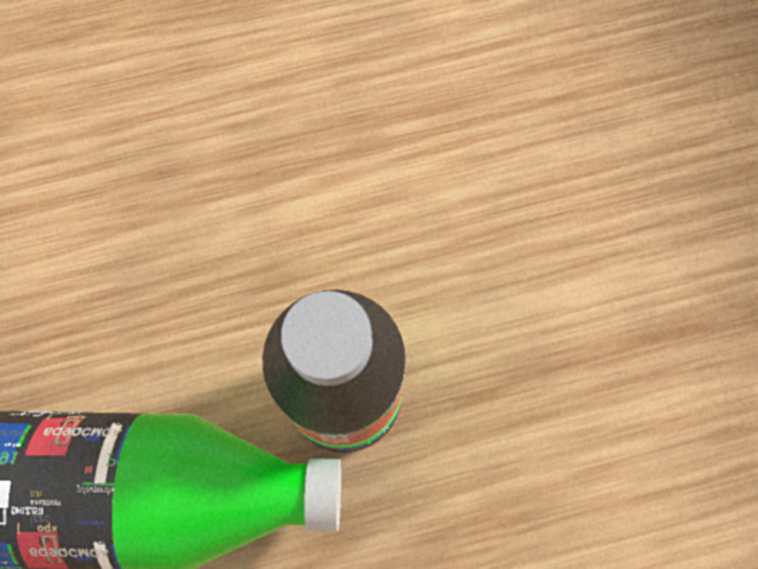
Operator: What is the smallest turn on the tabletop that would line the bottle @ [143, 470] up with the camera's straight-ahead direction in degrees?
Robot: 88 deg.
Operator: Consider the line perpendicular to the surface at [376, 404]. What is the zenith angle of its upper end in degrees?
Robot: 61 deg.
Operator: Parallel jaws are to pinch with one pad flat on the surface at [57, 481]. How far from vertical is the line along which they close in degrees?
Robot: 3 deg.
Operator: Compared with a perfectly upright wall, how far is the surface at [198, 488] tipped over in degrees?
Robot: 64 deg.
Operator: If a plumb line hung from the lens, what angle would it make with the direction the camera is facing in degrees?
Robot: 17 deg.
